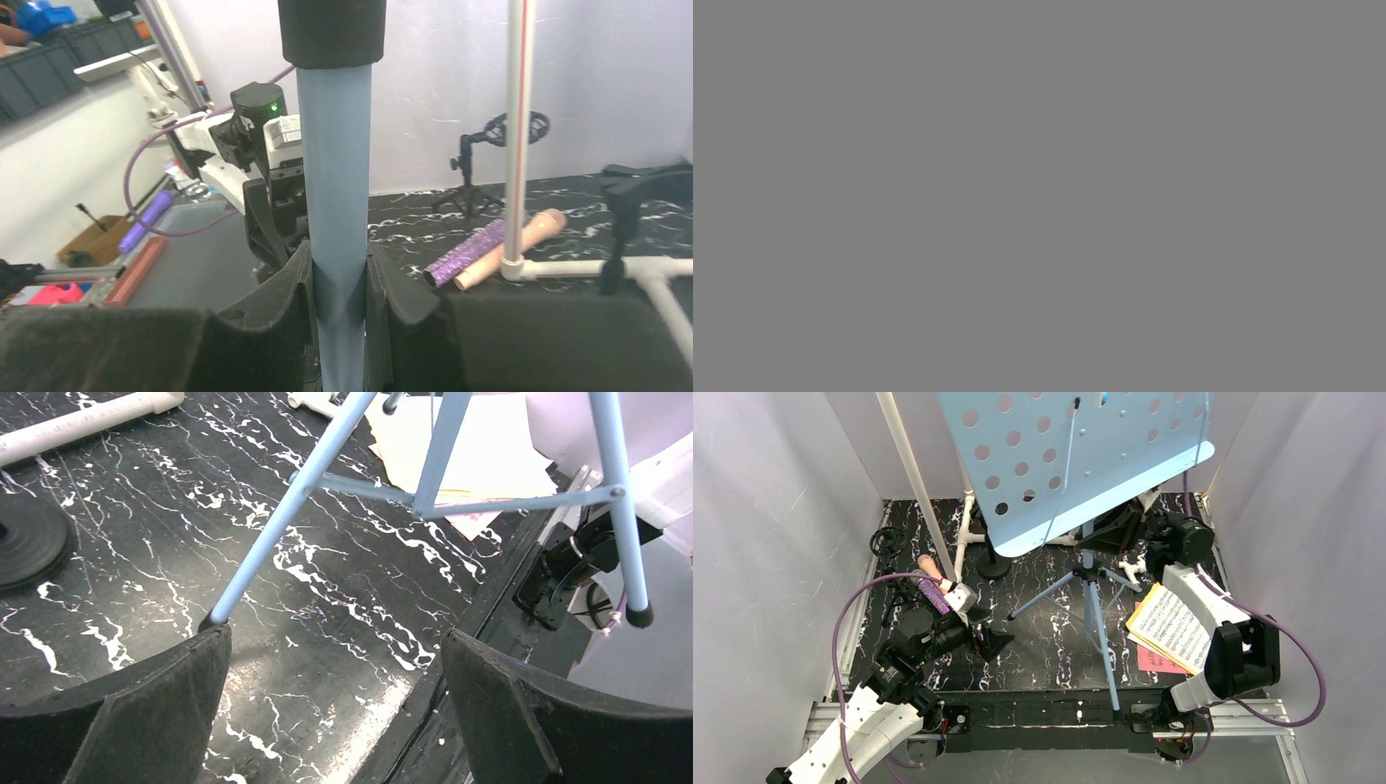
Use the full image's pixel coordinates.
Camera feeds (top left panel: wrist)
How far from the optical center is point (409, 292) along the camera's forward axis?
3.40 inches

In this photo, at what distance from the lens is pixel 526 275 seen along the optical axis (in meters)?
0.567

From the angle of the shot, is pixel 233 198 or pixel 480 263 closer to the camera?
pixel 480 263

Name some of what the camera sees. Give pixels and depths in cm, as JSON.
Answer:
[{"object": "black tripod mount", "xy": [466, 162], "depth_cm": 62.7}]

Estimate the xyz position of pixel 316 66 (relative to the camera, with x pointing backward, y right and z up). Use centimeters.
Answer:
(-7.8, -0.7, 3.0)

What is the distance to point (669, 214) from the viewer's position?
62.2cm

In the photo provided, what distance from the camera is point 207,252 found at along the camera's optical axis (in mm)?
852

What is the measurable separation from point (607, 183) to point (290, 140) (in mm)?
320

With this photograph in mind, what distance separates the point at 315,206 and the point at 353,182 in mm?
13

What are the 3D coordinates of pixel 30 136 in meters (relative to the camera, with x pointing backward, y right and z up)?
(-2.055, -1.856, 0.374)

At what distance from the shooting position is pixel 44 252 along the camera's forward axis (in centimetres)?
207.9

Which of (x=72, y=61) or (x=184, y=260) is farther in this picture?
(x=72, y=61)

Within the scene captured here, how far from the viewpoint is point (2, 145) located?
1923mm

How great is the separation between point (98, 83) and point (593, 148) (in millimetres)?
2959

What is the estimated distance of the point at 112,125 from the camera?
2.567 m

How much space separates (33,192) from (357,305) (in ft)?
8.737

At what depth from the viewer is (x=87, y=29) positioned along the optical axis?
236.3cm

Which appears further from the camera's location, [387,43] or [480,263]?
[387,43]
